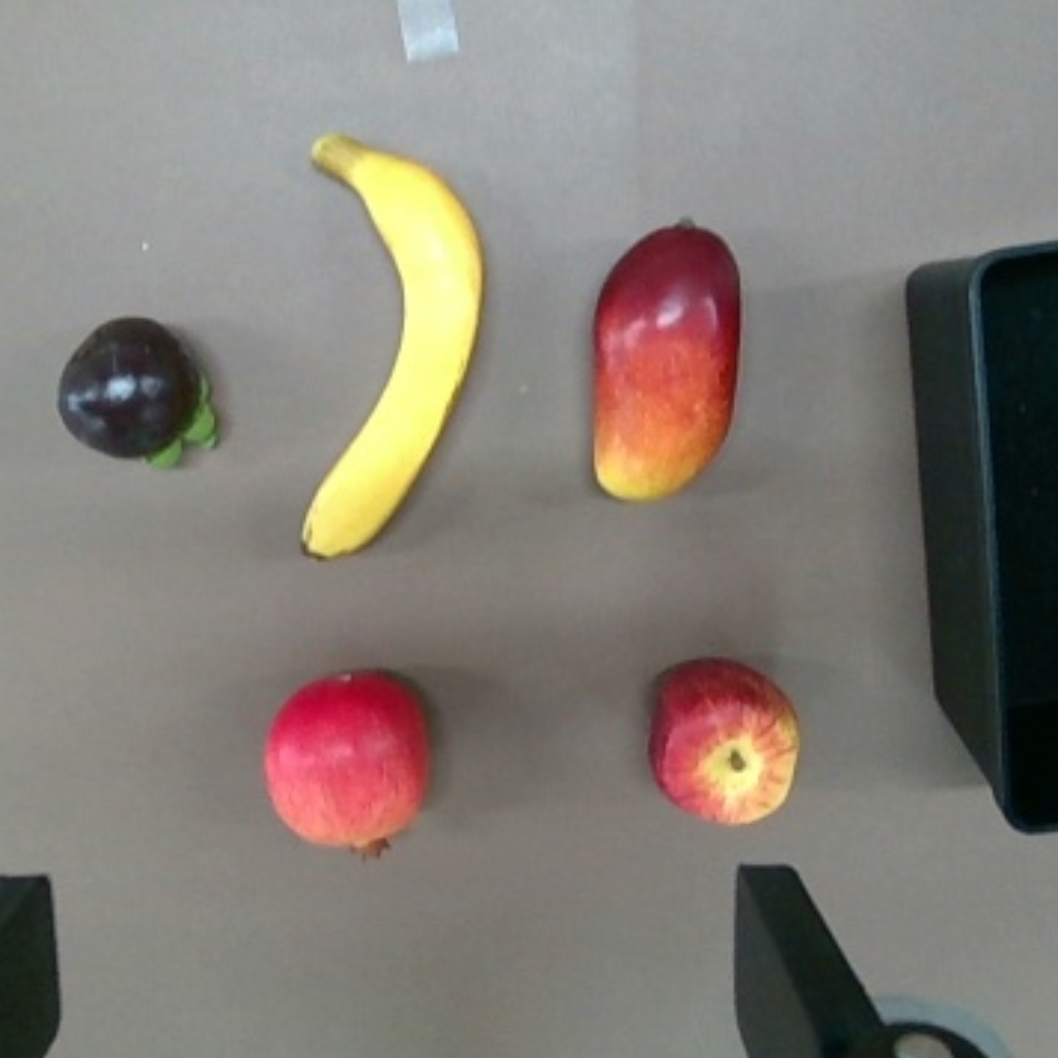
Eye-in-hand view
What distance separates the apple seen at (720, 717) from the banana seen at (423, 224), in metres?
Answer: roughly 0.251 metres
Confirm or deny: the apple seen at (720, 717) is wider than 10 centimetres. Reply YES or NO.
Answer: NO.
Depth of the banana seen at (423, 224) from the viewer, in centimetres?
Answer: 49.6 centimetres or so.
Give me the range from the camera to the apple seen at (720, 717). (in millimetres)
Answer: It's roughly 506 millimetres from the lens.
